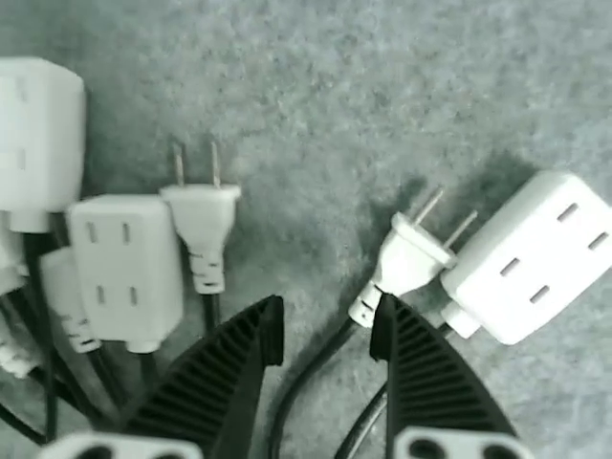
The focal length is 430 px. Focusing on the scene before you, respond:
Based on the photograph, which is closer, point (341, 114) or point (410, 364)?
point (410, 364)

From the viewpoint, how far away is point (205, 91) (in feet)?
0.487

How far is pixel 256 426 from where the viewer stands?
0.167 m

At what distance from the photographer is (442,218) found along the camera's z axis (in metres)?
0.145

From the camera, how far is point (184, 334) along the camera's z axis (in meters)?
0.164

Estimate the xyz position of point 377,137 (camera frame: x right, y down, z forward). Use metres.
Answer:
(0.020, -0.031, 0.143)

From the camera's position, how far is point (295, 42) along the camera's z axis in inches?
5.58

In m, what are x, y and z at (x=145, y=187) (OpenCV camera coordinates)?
(-0.062, -0.015, 0.157)

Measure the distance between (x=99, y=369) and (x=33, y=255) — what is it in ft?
0.159

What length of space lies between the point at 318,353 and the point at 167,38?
4.77 inches

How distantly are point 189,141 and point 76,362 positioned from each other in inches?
3.94

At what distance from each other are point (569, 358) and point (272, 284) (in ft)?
0.346

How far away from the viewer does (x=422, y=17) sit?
13.5cm

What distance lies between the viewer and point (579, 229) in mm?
119

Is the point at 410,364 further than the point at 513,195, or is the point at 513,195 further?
the point at 513,195

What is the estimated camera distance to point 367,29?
0.138m

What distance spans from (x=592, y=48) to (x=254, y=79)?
106 millimetres

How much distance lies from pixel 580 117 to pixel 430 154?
4.6 centimetres

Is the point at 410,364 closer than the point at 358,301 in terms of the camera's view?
Yes

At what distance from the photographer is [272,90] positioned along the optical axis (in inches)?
5.72

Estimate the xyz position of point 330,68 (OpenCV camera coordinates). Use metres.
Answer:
(0.004, -0.053, 0.142)
